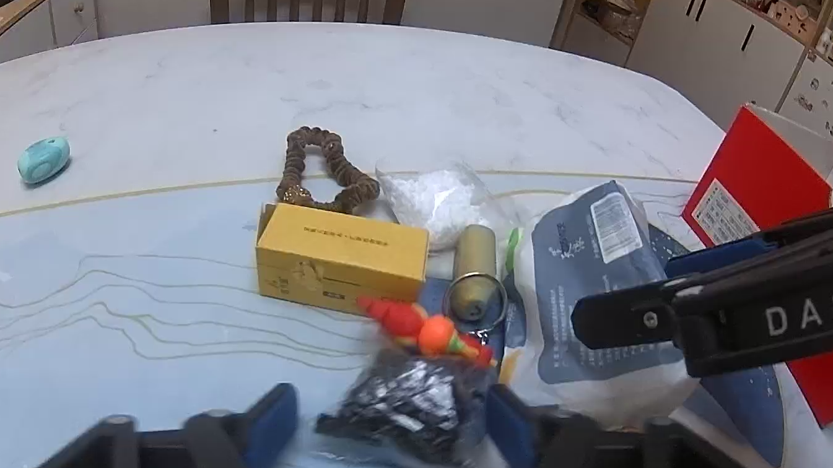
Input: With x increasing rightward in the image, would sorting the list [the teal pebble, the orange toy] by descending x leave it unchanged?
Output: no
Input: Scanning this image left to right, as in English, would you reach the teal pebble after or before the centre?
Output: before
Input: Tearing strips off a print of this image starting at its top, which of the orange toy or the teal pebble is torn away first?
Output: the teal pebble
